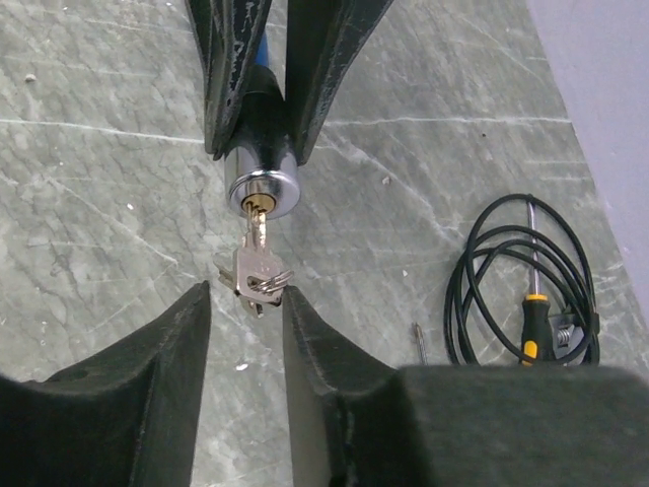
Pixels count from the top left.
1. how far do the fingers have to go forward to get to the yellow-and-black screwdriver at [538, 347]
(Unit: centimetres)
about 9.2 cm
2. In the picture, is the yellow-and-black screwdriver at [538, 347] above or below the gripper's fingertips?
below
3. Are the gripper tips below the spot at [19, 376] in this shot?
no
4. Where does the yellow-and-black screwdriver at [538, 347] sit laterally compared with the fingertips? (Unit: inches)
right: 9.6 in
